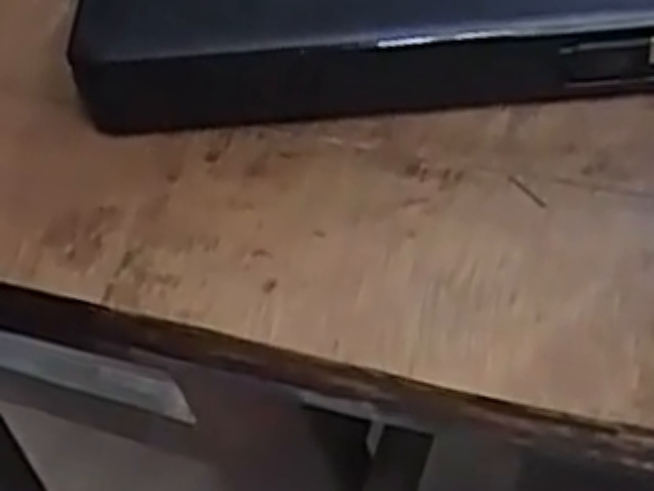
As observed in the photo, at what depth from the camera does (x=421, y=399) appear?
0.231 m

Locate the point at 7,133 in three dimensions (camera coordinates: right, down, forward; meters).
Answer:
(-0.076, -0.027, 0.282)

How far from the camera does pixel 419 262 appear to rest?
244mm

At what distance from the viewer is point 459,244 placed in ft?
0.805

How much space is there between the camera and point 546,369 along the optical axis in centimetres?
22.4

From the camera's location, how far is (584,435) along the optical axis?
0.223m

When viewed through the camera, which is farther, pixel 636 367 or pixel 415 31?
pixel 415 31

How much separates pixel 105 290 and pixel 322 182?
0.168ft

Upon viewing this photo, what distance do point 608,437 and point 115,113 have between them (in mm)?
131

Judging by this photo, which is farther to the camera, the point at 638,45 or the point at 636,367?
the point at 638,45

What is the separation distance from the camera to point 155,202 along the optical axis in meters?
0.262

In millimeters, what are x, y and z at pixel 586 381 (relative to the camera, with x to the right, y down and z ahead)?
(48, 25, 220)

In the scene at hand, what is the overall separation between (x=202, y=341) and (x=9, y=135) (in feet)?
0.252

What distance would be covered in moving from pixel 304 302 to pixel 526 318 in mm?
45

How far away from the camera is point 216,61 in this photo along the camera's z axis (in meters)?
0.255

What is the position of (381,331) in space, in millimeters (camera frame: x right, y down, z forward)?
(11, 17, 235)

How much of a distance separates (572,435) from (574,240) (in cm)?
4.1

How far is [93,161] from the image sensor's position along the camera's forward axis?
273mm

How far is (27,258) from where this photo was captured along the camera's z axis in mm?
257
